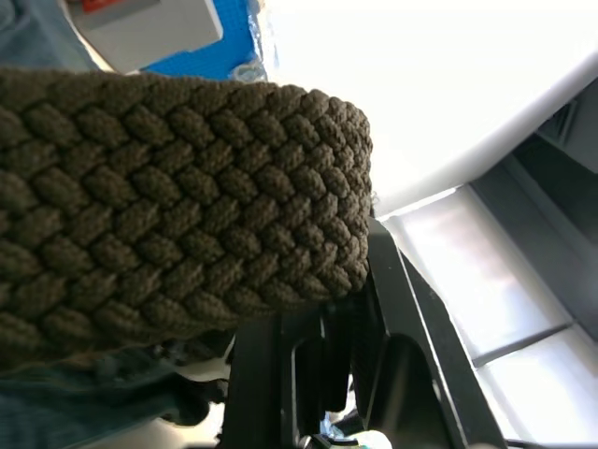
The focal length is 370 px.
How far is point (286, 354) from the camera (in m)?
0.060
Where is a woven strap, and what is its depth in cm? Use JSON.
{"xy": [181, 208], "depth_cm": 5.7}
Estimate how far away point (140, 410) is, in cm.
22.5
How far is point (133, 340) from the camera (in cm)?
5.7
